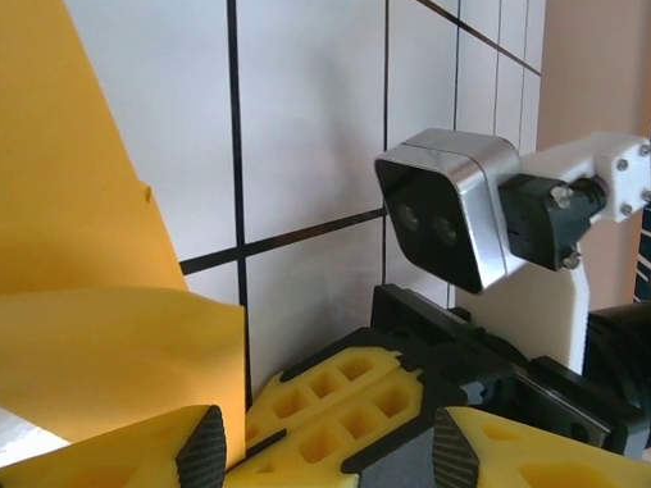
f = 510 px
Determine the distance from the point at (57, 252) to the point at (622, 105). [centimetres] I get 64.2 cm.
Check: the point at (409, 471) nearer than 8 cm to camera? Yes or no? no
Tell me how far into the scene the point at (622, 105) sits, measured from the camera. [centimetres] Approximately 58.0 cm.
